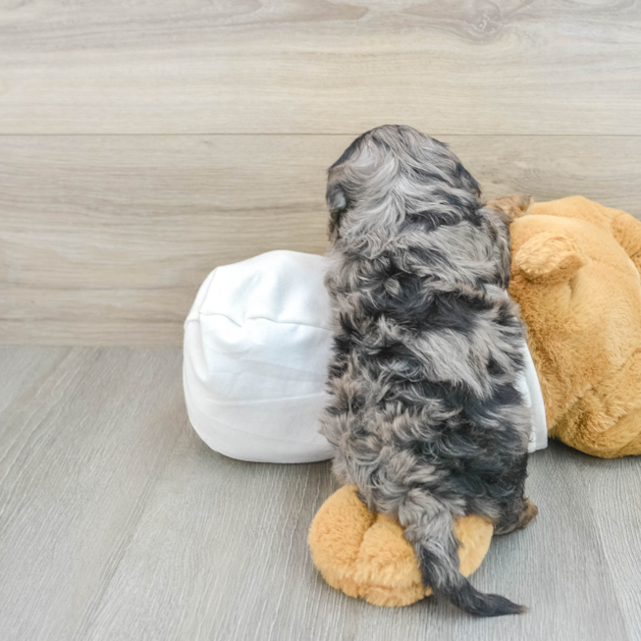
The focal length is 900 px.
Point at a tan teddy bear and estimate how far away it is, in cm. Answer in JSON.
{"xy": [611, 389], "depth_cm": 60.1}
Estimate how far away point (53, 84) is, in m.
0.711
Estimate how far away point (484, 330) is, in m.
0.533
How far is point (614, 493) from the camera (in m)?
0.615
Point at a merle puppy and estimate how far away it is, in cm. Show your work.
Location: (424, 349)
Edges: (393, 126), (463, 609)
Size in pixels = sqrt((463 - 393)**2 + (609 - 126)**2) = 488 px
Real size ~ 28.8 cm
Depth = focal length * real size / size in pixels = 900 * 28.8 / 488 = 53.1 cm
